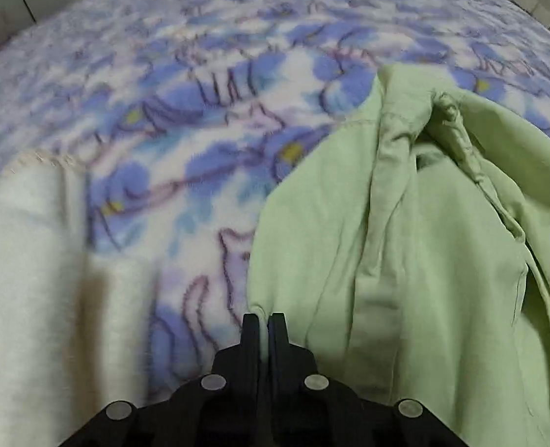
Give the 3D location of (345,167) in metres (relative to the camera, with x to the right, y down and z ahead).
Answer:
(0.030, -0.024, 0.126)

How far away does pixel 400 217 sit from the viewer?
0.106 metres

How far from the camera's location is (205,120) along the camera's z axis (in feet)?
0.567

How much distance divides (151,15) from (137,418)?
464mm

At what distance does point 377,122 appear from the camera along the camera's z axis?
0.129 m

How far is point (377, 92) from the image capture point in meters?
0.140

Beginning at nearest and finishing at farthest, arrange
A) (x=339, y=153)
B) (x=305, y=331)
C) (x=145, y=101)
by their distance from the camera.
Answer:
(x=305, y=331), (x=339, y=153), (x=145, y=101)

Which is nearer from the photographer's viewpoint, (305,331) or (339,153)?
(305,331)

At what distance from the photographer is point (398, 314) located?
93 mm

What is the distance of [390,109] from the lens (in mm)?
121

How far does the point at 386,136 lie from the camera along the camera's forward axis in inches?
4.59

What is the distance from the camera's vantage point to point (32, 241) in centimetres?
7.9

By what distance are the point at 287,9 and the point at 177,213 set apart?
27.5 centimetres

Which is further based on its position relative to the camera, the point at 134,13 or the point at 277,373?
the point at 134,13

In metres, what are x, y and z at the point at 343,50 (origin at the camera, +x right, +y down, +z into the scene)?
(0.056, -0.139, 0.211)

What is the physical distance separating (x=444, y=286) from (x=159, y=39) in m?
0.333

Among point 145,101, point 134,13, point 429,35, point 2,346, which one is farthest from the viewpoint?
point 134,13

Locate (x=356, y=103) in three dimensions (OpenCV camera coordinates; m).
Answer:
(0.051, -0.074, 0.173)

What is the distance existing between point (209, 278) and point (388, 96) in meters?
0.117

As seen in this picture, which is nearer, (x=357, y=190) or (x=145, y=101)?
(x=357, y=190)

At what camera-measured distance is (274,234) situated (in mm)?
124

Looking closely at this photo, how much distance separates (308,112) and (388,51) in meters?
0.113

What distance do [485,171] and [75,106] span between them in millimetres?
311
